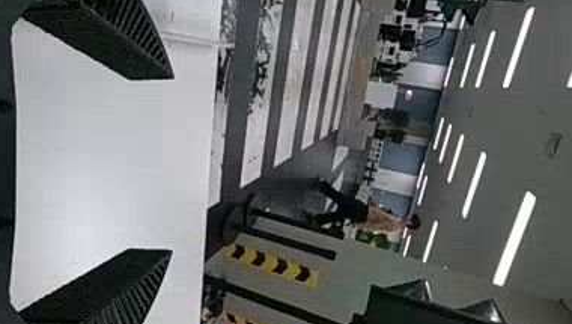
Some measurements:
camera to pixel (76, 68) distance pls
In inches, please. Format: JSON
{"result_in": 14.8}
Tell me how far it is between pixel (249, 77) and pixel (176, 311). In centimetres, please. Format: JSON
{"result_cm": 196.8}
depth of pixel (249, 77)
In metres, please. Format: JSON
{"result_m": 2.427}
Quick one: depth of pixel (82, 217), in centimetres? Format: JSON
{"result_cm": 42.8}
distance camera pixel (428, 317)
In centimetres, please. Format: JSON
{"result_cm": 158.0}
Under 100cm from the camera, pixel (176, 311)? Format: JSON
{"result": true}
